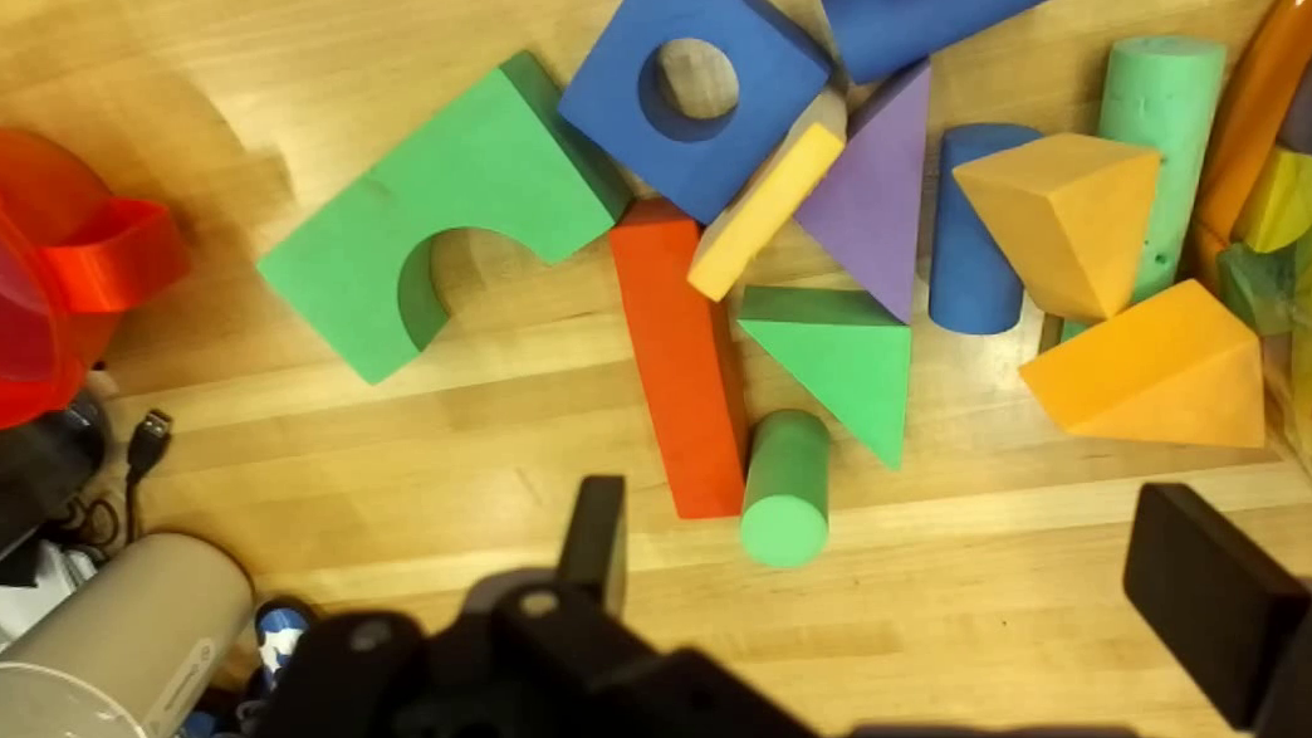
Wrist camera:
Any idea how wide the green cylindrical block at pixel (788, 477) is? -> I'd put it at 0.035 meters.
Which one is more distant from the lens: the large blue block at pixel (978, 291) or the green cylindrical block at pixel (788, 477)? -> the green cylindrical block
